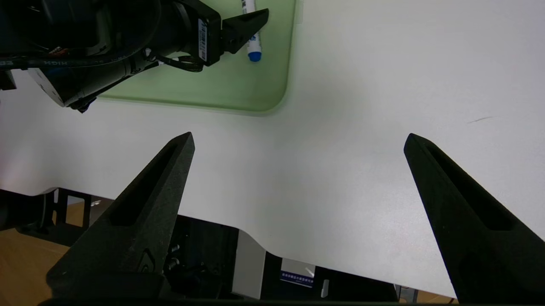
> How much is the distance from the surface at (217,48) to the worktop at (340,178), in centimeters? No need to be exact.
19 cm
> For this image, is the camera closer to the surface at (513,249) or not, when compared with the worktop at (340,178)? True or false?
True
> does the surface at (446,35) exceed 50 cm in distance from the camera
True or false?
False
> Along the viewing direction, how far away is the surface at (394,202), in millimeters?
300 mm
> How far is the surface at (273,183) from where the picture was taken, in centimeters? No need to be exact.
34 cm
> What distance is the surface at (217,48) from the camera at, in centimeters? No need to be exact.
26 cm
